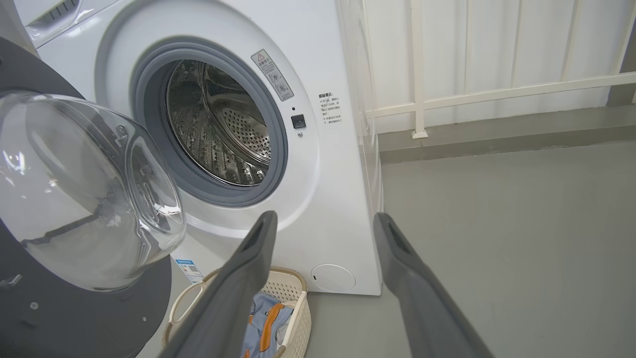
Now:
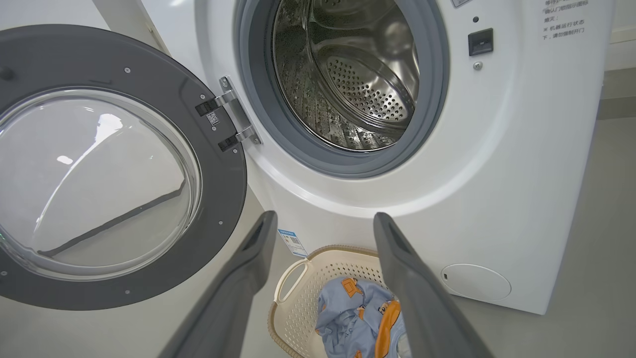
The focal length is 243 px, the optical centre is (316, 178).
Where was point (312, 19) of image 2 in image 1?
[206, 77]
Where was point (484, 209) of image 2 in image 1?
[322, 222]
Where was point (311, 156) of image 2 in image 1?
[203, 191]
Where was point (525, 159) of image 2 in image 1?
[334, 189]
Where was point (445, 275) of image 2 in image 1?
[314, 276]
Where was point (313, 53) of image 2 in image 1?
[209, 103]
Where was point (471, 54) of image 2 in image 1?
[295, 128]
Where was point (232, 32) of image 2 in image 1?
[129, 92]
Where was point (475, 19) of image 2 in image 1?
[293, 108]
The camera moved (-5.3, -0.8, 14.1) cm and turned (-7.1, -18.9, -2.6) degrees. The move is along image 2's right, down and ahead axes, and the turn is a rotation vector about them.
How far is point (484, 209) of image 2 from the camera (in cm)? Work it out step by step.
Same point in image 1: (322, 222)
Lens distortion: small
With the camera's turn undone = (322, 222) rotated by (7.1, 18.9, 2.6) degrees = (404, 195)
Disparity in x = 404 - 484 = -80 px
Pixels from centre = 404 - 316 = 88 px
Depth = (focal length * move right - pixels from centre * move ahead) / disparity = (243 * (-5.3) - 88 * 14.1) / (-80) = (-1287.9 - 1240.8) / (-80) = -2528.7 / (-80) = 31.6 cm
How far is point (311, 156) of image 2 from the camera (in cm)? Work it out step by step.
Same point in image 1: (203, 191)
Lens distortion: small
With the camera's turn undone = (203, 191) rotated by (7.1, 18.9, 2.6) degrees = (290, 158)
Disparity in x = 290 - 311 = -21 px
Pixels from centre = 290 - 316 = -26 px
Depth = (focal length * move right - pixels from centre * move ahead) / disparity = (243 * (-5.3) - (-26) * 14.1) / (-21) = (-1287.9 - (-366.6)) / (-21) = -921.3 / (-21) = 43.9 cm
